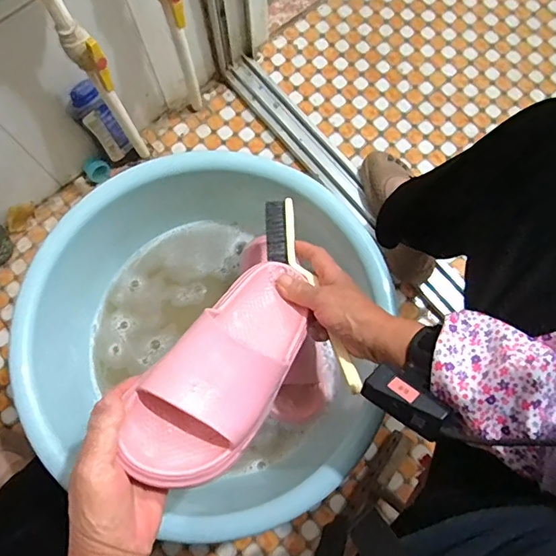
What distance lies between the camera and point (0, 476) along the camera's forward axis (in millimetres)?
728

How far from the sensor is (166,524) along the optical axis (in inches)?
20.14

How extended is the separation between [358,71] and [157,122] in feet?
1.332

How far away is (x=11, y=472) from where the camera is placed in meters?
0.726

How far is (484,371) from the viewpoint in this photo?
1.219ft

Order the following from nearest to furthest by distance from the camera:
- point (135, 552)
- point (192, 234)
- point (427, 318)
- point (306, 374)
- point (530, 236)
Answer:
point (135, 552), point (530, 236), point (306, 374), point (192, 234), point (427, 318)

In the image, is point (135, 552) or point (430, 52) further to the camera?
point (430, 52)

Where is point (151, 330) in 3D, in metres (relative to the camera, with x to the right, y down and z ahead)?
(-0.178, 0.073, 0.683)

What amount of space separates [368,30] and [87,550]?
979mm

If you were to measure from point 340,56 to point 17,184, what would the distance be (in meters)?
0.647

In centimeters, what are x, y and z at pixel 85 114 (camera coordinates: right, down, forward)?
(-30.0, -25.5, 75.8)

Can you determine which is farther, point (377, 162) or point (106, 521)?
point (377, 162)

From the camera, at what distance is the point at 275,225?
1.823ft

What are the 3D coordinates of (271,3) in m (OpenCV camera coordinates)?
(-0.013, -0.563, 0.994)

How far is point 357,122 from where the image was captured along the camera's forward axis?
0.932m

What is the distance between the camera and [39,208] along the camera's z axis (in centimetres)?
90.0

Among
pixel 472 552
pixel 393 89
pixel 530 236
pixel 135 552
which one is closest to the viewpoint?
pixel 472 552

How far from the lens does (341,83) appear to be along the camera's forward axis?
0.954 meters

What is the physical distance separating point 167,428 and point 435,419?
0.215m

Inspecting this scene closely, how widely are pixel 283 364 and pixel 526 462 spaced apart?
20.3 centimetres

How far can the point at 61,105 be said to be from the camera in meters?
0.749

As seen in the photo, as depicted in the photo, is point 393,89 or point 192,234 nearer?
point 192,234

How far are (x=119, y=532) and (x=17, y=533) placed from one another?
167mm
